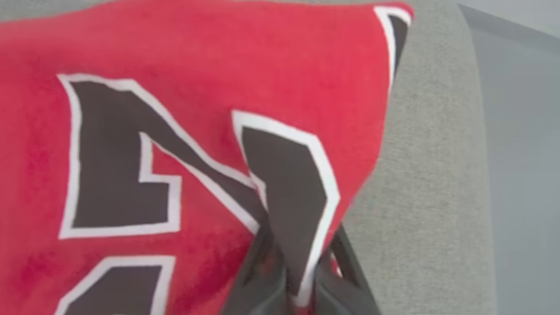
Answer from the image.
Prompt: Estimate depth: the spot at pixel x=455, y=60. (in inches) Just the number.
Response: 12.8

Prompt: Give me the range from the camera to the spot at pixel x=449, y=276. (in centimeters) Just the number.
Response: 24.8

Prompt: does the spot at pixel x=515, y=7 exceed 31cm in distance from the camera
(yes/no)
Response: Yes

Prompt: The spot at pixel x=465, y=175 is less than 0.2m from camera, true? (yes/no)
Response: No

